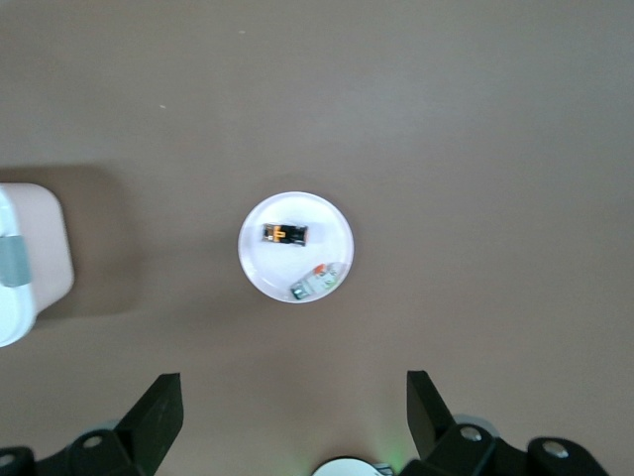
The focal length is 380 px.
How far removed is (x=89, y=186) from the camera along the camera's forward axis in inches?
24.53

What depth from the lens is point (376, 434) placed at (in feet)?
2.33

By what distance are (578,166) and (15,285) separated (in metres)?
0.84

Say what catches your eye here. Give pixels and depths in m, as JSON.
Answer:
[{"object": "white box", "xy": [30, 258], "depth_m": 0.523}, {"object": "small pink plate", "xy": [256, 268], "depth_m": 0.641}, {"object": "orange switch", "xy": [281, 234], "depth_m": 0.601}]

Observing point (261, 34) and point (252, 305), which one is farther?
point (252, 305)

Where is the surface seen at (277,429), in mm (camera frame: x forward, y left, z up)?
(708, 76, -353)

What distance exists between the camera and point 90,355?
2.230 ft

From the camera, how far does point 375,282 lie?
0.65 m

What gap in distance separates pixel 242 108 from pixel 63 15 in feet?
0.98

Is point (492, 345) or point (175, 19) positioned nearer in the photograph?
point (175, 19)

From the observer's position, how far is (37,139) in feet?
2.00

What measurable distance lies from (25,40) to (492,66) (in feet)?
2.35

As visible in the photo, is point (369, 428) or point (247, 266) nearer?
point (247, 266)

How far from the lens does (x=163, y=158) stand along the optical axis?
615mm

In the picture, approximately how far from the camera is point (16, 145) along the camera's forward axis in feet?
2.00

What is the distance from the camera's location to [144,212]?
2.071 feet

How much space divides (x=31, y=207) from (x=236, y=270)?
30.8cm

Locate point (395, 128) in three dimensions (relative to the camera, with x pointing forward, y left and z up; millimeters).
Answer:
(605, -121, 175)
